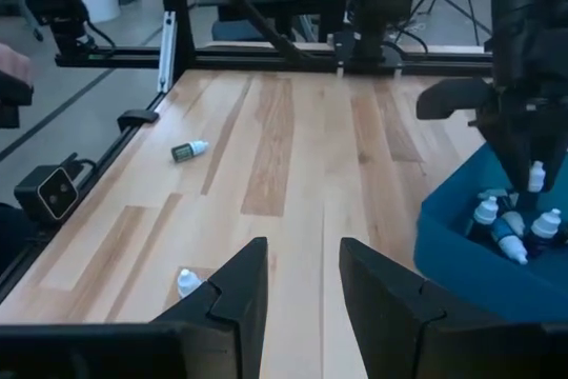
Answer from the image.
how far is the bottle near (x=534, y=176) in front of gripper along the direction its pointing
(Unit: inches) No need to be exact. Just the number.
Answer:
8
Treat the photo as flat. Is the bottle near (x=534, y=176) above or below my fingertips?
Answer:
above
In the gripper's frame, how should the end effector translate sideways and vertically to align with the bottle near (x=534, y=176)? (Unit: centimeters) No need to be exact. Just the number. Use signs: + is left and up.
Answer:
[-23, -4]
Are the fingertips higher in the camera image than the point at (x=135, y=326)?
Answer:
yes
